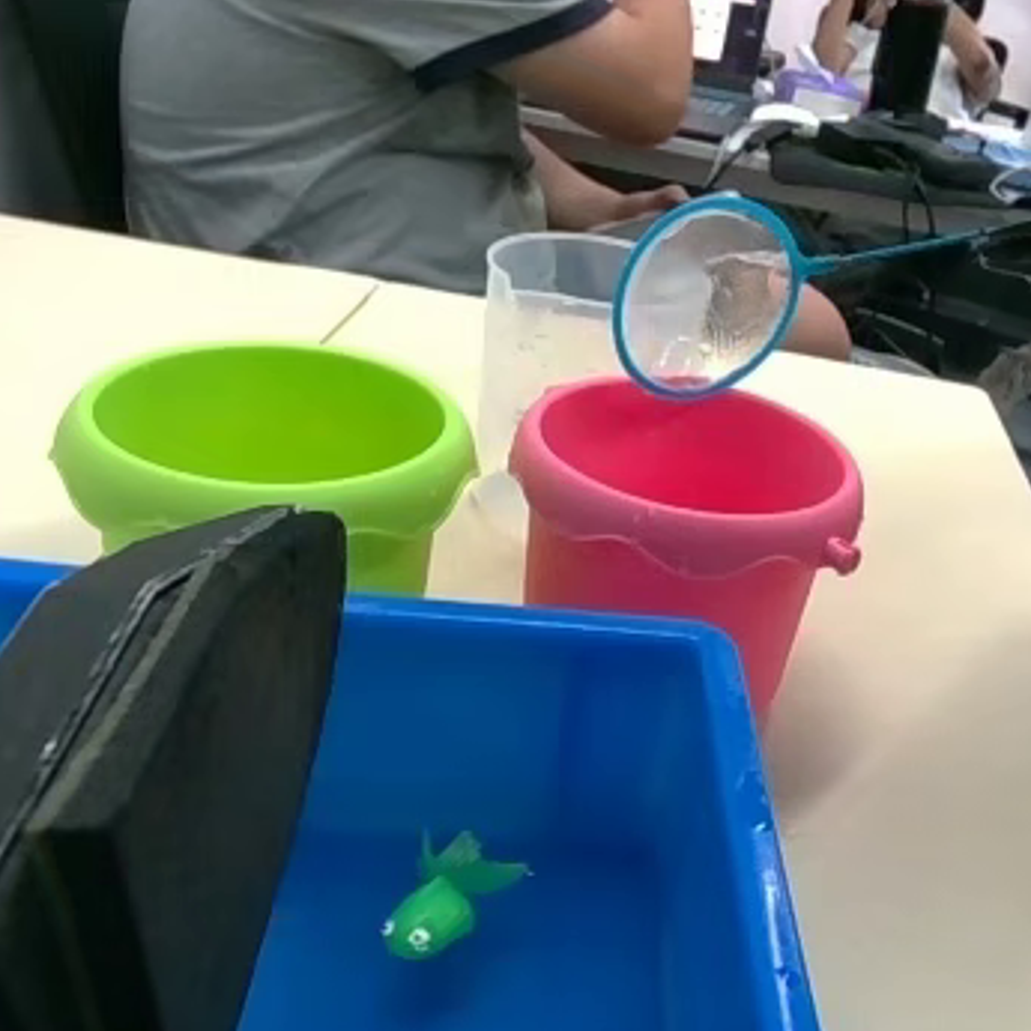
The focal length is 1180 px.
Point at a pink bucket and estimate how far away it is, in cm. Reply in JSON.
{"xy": [739, 467], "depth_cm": 41.4}
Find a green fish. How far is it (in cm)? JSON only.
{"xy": [434, 918], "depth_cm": 26.3}
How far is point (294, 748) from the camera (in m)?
0.088
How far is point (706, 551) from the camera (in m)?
0.332
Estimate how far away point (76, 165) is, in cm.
101.1
